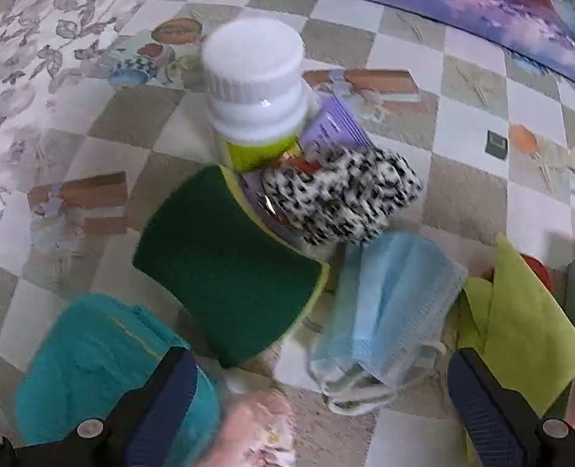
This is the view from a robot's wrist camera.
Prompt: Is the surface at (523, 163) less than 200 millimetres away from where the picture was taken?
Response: No

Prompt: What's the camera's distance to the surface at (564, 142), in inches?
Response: Around 10.6 inches

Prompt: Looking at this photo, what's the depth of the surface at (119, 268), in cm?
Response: Around 22.9 centimetres

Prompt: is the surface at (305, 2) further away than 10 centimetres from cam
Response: Yes

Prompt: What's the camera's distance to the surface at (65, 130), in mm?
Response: Around 272 millimetres

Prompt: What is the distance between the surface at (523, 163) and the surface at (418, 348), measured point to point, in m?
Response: Around 0.184 metres

